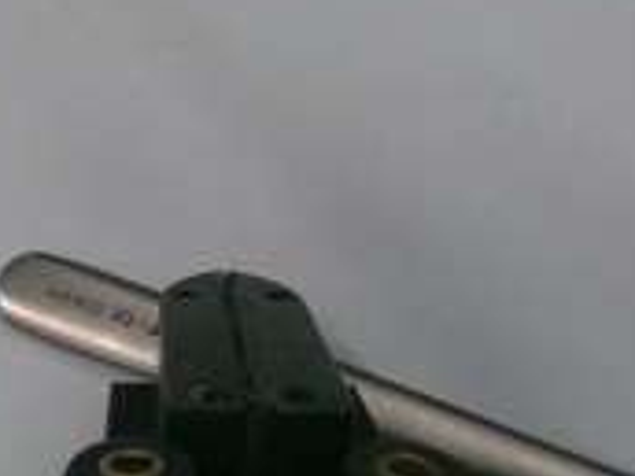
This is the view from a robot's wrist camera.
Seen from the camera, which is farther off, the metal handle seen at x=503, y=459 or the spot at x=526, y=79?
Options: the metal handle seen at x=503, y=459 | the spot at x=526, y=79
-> the spot at x=526, y=79
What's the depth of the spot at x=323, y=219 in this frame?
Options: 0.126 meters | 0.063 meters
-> 0.126 meters
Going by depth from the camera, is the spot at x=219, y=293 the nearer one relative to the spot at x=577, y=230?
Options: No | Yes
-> Yes
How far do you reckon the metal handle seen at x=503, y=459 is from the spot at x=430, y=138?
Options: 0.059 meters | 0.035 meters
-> 0.059 meters
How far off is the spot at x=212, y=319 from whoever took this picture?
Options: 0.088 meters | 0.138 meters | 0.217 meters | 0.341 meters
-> 0.088 meters
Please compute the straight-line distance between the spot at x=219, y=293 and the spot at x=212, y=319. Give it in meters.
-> 0.007 meters
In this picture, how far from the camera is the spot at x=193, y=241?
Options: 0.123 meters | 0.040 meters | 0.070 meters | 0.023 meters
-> 0.123 meters
